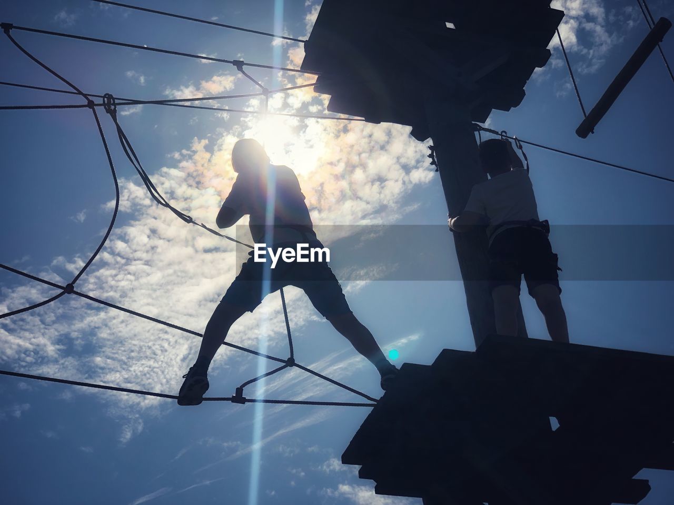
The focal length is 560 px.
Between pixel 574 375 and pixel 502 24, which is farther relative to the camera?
pixel 502 24

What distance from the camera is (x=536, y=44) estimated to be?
470 centimetres

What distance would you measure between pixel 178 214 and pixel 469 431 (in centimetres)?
271

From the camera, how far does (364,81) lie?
474 cm

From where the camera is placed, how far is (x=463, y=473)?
3.28 meters

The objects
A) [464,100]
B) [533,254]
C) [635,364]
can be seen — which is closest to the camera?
[635,364]

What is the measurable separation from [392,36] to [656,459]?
3455 mm

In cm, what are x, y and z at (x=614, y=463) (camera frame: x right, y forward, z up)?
(160, 319, -121)

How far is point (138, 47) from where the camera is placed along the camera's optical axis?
15.0 feet

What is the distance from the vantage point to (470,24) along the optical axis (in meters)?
4.63

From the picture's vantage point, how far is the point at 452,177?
13.0 feet

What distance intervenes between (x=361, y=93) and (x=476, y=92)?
41.2 inches

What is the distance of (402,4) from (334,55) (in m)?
0.70

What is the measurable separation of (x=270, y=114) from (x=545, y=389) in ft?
11.5

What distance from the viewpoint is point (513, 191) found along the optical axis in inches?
134

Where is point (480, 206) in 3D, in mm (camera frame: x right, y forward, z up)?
(899, 3484, 285)

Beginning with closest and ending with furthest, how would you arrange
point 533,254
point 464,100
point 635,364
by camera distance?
point 635,364 → point 533,254 → point 464,100

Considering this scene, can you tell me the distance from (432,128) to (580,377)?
2.26 m

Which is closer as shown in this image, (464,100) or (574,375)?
(574,375)

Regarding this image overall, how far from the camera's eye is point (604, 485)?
10.4ft

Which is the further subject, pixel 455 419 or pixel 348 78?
pixel 348 78

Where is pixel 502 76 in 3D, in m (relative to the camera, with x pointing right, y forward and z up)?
(1.42, 4.78, 1.52)

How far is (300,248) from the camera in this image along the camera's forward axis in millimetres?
3672
